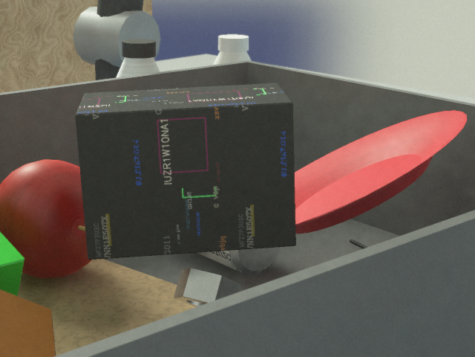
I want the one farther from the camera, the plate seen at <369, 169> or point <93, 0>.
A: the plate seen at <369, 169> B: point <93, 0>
B
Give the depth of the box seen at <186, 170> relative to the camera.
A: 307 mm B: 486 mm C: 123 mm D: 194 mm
B
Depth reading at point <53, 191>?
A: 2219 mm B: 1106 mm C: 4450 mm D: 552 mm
D
